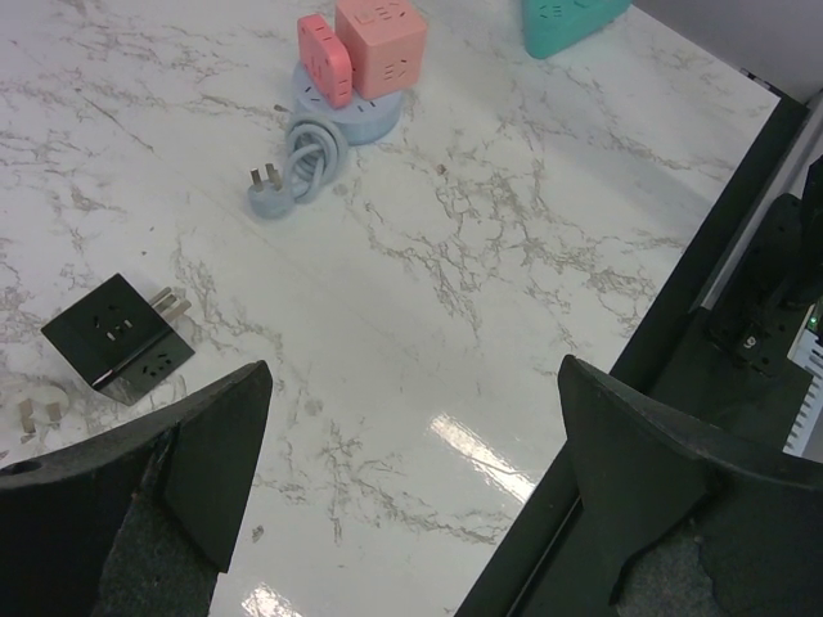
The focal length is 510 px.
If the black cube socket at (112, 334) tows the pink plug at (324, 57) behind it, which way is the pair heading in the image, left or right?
Left.
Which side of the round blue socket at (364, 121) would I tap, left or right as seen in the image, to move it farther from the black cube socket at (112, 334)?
Left.
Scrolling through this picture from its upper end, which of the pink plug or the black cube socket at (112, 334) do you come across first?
The pink plug.
